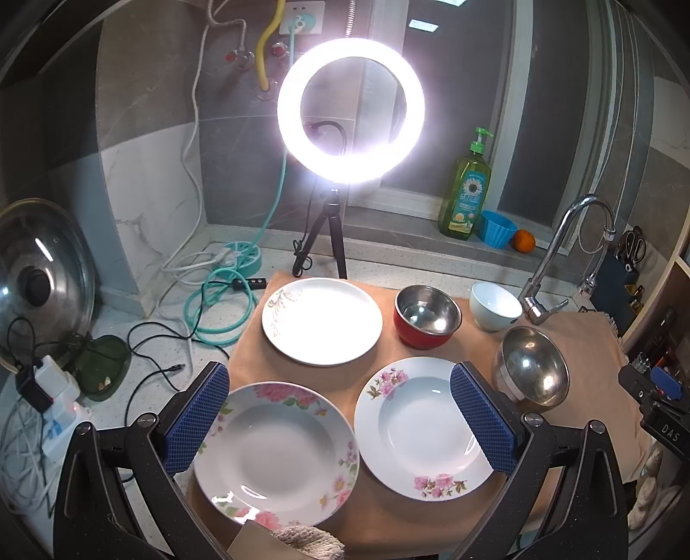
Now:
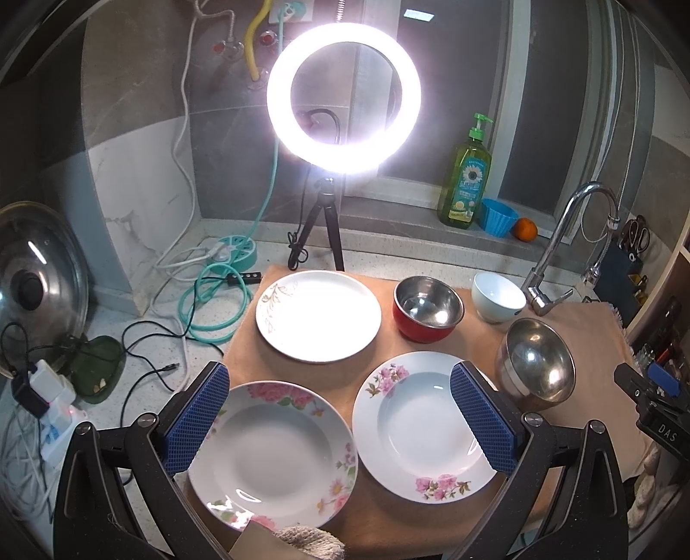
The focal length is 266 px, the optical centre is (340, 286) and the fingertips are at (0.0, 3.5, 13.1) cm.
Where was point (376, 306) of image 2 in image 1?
[378, 312]
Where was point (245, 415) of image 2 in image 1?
[251, 414]
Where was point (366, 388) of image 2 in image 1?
[367, 390]
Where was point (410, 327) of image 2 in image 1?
[410, 333]
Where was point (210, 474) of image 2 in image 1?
[215, 470]
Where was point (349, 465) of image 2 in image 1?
[351, 462]
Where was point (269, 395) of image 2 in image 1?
[275, 395]
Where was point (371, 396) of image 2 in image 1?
[372, 398]
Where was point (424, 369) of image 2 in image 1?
[423, 374]
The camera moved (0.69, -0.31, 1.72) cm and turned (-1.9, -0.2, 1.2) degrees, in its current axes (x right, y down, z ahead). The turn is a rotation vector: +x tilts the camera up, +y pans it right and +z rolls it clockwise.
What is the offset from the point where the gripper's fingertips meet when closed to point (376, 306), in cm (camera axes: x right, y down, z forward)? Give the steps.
Match in image 1: (378, 312)
Lens distortion: small
Without the rotation = (378, 312) rotated by (1.9, 0.2, -1.2) degrees = (379, 302)
Shift in y = 302 - 306 = -4 px, too small to triangulate
Depth ≈ 39.4 cm
Right of the camera = (x - centre x) · depth / focal length = (376 - 340) · 39.4 / 266 = 5.3 cm
Down from the camera = (y - centre y) · depth / focal length = (306 - 286) · 39.4 / 266 = 3.0 cm
From the fingertips = (right, down, depth) - fingertips = (5.3, 3.0, 39.4) - (0.0, 3.5, 13.1) = (5.3, -0.5, 26.3) cm
If I closed now, would that point be between the fingertips? no
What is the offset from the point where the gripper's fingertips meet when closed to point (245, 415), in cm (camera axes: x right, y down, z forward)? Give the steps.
Match in image 1: (251, 414)
Lens distortion: too large to triangulate
Depth ≈ 26.2 cm
Right of the camera ≈ -10.8 cm
Down from the camera ≈ 14.7 cm
From the fingertips = (right, down, depth) - fingertips = (-10.8, 14.7, 26.2) - (0.0, 3.5, 13.1) = (-10.8, 11.2, 13.1) cm
If I closed now, would that point be between the fingertips? no
